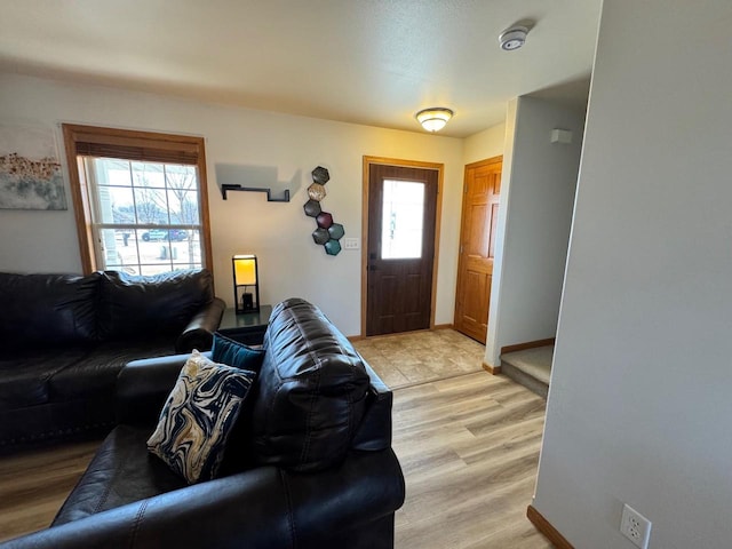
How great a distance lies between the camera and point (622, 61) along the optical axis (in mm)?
1068

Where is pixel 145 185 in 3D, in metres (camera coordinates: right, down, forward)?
(-1.95, -0.78, 2.67)

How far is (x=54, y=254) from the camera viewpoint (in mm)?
2486

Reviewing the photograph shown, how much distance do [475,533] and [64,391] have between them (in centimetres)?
233

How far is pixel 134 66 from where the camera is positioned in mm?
2074

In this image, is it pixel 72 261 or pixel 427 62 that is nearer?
pixel 427 62

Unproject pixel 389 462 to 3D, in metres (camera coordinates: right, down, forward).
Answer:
(0.07, 0.60, 0.96)

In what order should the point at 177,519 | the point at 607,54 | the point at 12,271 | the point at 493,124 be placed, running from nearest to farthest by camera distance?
the point at 177,519, the point at 607,54, the point at 12,271, the point at 493,124

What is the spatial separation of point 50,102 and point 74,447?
8.24 feet

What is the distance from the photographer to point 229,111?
2758 millimetres

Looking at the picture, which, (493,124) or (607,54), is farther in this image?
(493,124)

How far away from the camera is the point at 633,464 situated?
42.8 inches

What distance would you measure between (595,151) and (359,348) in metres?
2.77

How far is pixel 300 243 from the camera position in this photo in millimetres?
3180

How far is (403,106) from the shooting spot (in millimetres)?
2686

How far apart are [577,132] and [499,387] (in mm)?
2422

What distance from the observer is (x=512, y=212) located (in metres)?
2.67

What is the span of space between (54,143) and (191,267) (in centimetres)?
133

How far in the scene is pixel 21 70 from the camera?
2158mm

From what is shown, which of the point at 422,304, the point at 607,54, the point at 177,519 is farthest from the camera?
the point at 422,304

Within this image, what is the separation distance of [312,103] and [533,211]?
7.21ft

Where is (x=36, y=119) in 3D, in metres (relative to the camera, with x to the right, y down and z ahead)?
(-2.52, -1.18, 2.30)
